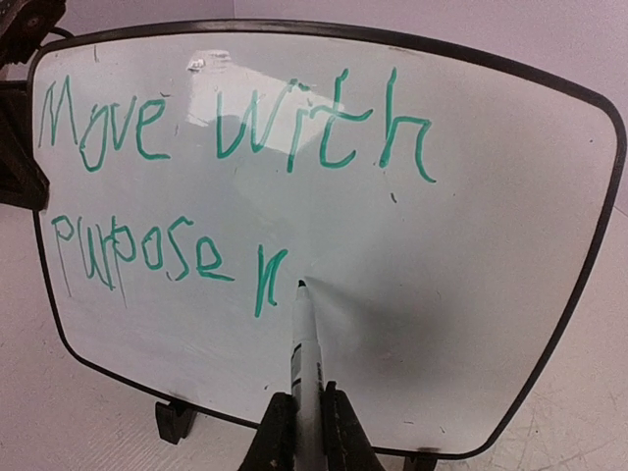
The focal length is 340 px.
**distance from camera to the marker? If it isn't there, say 'not visible'.**
around 100 millimeters

